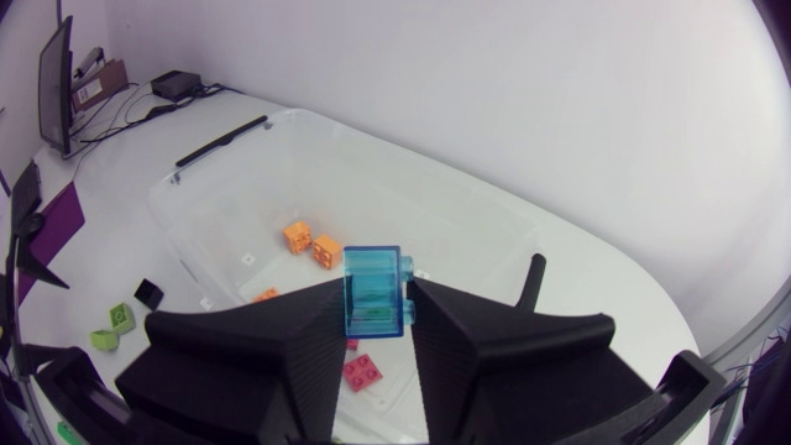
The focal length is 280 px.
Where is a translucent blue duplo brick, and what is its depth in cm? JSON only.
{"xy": [373, 284], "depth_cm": 9.6}
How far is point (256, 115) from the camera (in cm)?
62.2
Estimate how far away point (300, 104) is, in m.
0.65
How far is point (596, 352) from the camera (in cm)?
3.8
